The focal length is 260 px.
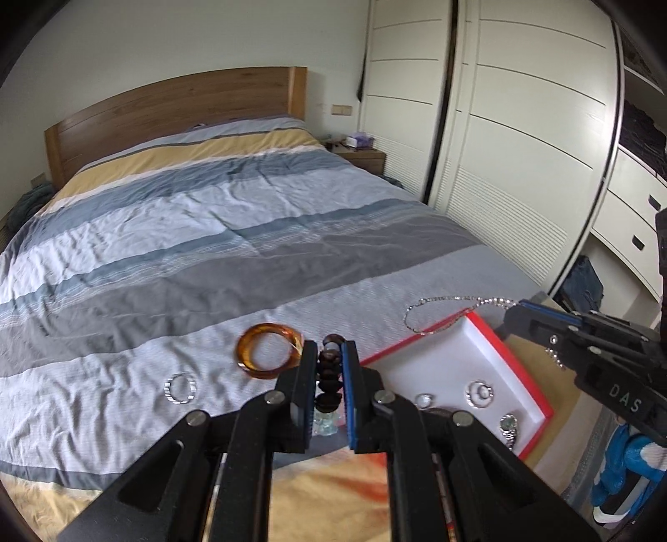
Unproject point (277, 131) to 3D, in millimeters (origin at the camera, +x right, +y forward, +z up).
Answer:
(-284, 1178, 795)

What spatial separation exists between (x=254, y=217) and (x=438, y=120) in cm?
123.5

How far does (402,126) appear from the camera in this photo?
1387 millimetres

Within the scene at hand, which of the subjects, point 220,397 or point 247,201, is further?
point 247,201

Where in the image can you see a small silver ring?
(180, 388)

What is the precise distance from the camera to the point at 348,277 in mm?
404

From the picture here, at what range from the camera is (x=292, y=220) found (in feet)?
1.801

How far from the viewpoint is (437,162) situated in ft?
4.200

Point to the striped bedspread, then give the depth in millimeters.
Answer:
(217, 234), 493 millimeters

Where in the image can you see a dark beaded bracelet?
(328, 377)

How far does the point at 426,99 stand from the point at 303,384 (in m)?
1.615

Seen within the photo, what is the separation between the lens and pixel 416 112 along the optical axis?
124.3cm

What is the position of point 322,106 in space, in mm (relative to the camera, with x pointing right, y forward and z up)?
(-58, 1559, 1278)

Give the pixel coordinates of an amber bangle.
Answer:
[269,351]

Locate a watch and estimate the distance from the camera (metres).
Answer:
[509, 425], 0.215 metres

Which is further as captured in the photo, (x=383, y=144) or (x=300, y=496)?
(x=383, y=144)

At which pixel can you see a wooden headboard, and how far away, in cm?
[167, 109], 103.9 cm

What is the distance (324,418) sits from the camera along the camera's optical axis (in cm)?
11.0

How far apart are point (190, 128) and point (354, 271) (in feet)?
4.782

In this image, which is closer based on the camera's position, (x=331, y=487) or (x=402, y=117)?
(x=331, y=487)

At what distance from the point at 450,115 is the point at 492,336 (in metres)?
1.321

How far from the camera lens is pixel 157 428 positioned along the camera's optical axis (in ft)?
0.656

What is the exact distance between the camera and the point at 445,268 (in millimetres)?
444
